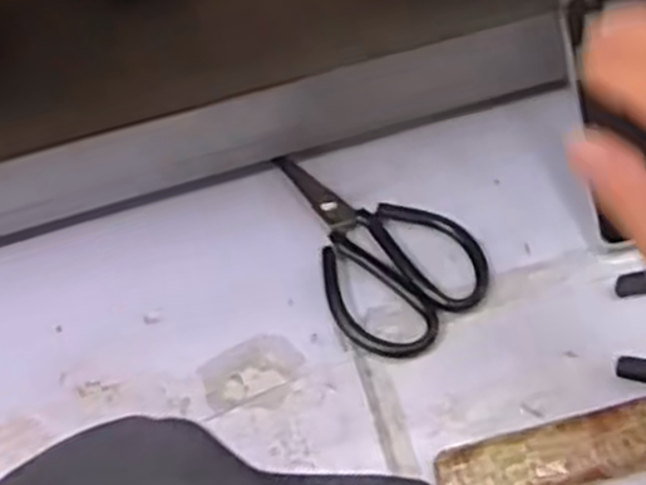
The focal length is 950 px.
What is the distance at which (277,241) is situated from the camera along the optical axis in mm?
633

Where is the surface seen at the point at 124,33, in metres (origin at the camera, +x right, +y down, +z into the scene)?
(-0.124, -0.133, 0.617)

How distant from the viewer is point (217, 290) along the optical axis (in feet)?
2.04

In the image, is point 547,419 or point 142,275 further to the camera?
point 142,275

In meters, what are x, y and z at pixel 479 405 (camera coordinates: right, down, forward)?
(0.093, 0.096, 0.558)

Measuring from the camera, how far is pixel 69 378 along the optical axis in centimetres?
60.6

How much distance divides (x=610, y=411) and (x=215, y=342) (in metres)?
0.24

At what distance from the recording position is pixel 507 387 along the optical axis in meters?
0.56

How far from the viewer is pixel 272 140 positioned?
24.47 inches

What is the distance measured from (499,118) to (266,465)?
0.914ft

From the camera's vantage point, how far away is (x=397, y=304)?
0.59 metres

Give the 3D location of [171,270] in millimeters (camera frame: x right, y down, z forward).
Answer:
(-96, 18, 630)

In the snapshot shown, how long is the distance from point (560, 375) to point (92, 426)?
0.904 feet

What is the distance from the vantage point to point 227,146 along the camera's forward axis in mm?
621

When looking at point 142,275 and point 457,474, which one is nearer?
point 457,474

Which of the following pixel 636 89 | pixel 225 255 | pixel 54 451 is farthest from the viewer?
pixel 225 255

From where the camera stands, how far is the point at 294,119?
24.17 inches

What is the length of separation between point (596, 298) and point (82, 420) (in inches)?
12.41

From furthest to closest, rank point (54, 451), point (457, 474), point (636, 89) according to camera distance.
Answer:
point (54, 451)
point (457, 474)
point (636, 89)

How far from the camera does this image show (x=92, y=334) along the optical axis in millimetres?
615

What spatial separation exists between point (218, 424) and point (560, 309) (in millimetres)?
215

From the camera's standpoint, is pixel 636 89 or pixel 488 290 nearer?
pixel 636 89

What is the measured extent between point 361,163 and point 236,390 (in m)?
0.18
